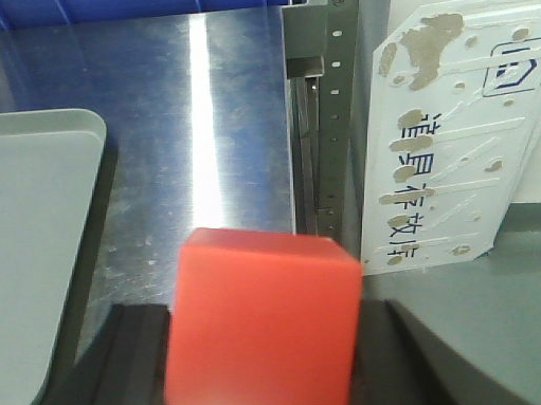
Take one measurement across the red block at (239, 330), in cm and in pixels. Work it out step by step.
Real size ≈ 3.1 cm
Opposite edges: (172, 323), (354, 342)
Apparent size = sqrt((354 - 172)^2 + (342 - 323)^2) = 183 px
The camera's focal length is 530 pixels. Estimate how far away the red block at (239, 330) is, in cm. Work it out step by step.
Distance = focal length * real size / apparent size = 530 * 3.1 / 183 = 9.0 cm
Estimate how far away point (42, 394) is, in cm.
28.8
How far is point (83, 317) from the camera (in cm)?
31.4
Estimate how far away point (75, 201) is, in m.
0.366
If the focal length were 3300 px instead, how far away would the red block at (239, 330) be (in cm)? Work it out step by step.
Distance = focal length * real size / apparent size = 3300 * 3.1 / 183 = 55.9 cm
